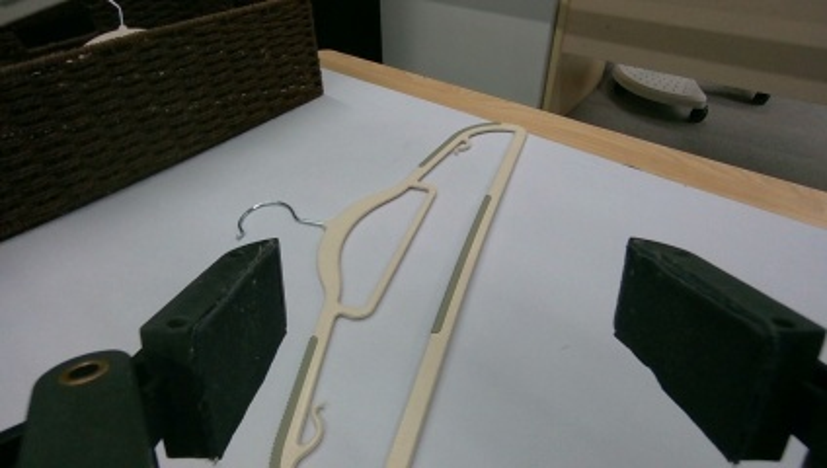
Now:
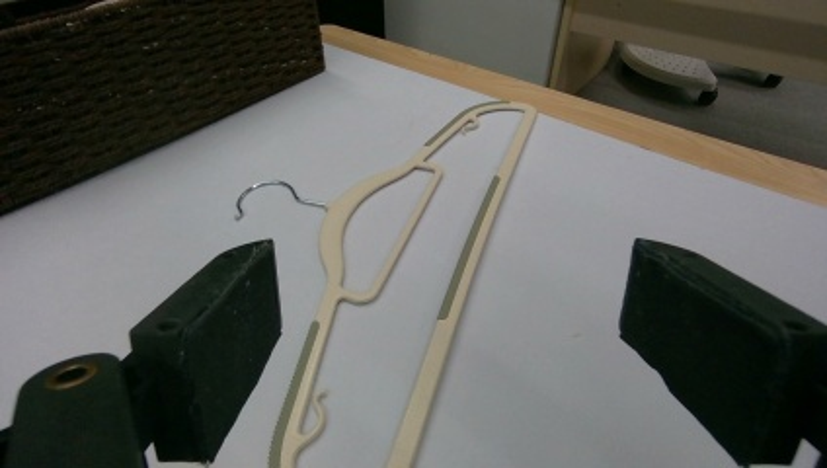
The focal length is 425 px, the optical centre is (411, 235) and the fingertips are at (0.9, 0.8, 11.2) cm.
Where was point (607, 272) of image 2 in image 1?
[596, 284]
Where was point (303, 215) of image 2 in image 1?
[301, 234]
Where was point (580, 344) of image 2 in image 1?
[571, 352]
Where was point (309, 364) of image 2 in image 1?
[308, 378]
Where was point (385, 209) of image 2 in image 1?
[381, 228]
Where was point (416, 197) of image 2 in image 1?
[411, 216]
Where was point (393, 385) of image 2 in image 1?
[388, 396]
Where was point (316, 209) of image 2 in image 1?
[315, 228]
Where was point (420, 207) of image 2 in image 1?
[414, 225]
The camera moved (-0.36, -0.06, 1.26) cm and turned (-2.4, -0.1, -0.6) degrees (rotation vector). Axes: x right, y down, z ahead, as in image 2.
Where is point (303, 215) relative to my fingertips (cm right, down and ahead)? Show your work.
In image 1: (301, 234)
Lens distortion: small
Corrected for the turn = (301, 234) rotated by (2.4, 0.1, 0.6) degrees = (302, 215)
Shift in x = 302 - 303 = -1 px, too small to triangulate
Estimated depth ≈ 33.4 cm
Right of the camera = (x - centre x) × depth / focal length = (303 - 411) × 33.4 / 425 = -8.5 cm
Down from the camera = (y - centre y) × depth / focal length = (215 - 235) × 33.4 / 425 = -1.6 cm
From the fingertips = (right, down, depth) - fingertips = (-8.5, -1.6, 33.4) - (0.9, 0.8, 11.2) = (-9.4, -2.4, 22.2) cm
Would the fingertips close on that exact spot? no
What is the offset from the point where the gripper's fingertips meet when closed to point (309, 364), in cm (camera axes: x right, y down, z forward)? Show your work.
In image 1: (308, 378)
Lens distortion: small
Corrected for the turn = (308, 378) rotated by (2.4, 0.1, 0.6) degrees = (309, 357)
Shift in y = 357 - 364 = -7 px, too small to triangulate
Estimated depth ≈ 24.1 cm
Right of the camera = (x - centre x) × depth / focal length = (309 - 411) × 24.1 / 425 = -5.8 cm
Down from the camera = (y - centre y) × depth / focal length = (364 - 235) × 24.1 / 425 = 7.3 cm
From the fingertips = (right, down, depth) - fingertips = (-5.8, 7.3, 24.1) - (0.9, 0.8, 11.2) = (-6.7, 6.5, 12.9) cm
Would the fingertips close on that exact spot? no
